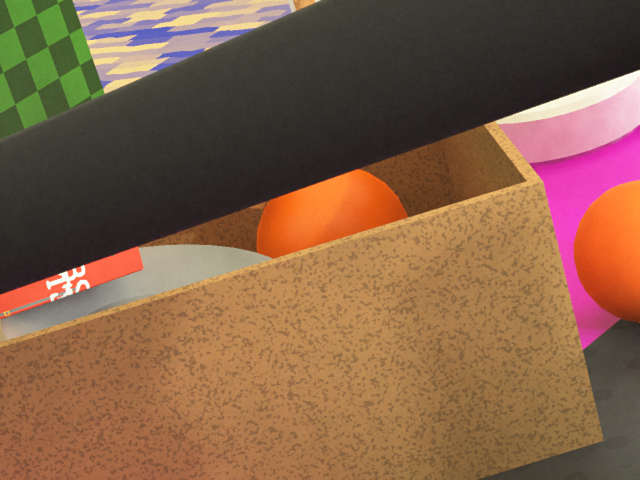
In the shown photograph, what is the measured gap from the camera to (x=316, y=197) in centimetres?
75.6

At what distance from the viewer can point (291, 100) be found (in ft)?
1.21

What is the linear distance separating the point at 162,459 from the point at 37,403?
56 millimetres

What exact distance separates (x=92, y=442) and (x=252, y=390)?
0.07 m

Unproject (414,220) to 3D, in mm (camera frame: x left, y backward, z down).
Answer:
(-37, -587, -8)

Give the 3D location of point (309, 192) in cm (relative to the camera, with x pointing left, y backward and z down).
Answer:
(0.5, -76.0, -2.4)

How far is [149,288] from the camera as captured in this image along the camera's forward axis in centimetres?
74.7

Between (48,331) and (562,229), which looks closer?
(48,331)

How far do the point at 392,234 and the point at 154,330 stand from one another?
100 mm

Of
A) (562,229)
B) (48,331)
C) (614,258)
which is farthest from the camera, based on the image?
(562,229)

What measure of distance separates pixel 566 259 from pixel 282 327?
25.0 centimetres

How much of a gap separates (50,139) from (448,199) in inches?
18.32

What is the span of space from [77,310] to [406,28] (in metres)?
0.41

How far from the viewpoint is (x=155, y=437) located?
1.990ft

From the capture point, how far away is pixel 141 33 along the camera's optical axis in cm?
499.0

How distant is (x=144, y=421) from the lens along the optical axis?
603 millimetres

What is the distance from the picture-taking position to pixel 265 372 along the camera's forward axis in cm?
60.2

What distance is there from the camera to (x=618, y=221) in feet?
2.23

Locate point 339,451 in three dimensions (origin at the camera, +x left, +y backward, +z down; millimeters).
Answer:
(-8, -619, 87)

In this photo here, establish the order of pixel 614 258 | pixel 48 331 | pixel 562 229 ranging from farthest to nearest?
pixel 562 229
pixel 614 258
pixel 48 331

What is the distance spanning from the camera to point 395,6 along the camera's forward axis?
35.3 centimetres

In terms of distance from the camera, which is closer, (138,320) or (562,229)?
(138,320)
